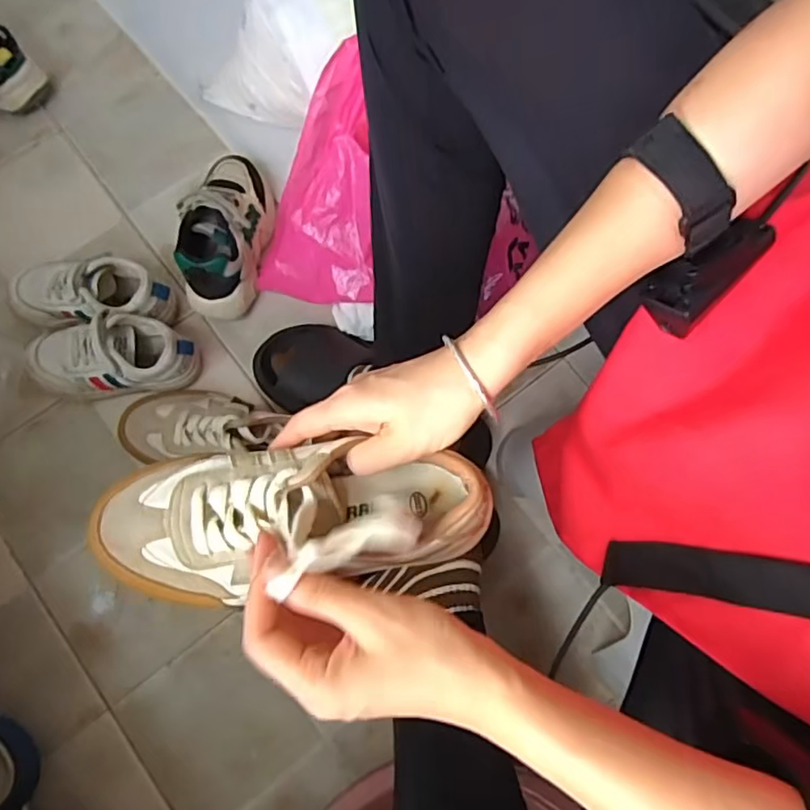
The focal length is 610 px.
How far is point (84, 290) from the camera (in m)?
0.625
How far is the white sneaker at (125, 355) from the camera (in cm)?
63.5
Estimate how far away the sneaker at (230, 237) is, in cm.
66.7
